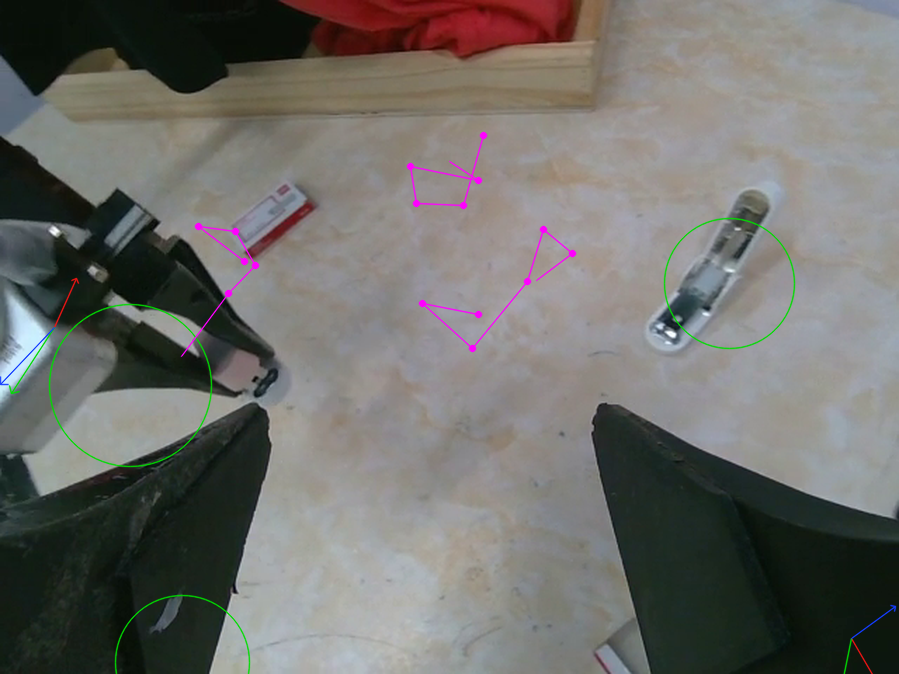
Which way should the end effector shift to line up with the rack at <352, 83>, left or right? left
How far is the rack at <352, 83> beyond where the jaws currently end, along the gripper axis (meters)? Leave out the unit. 0.383
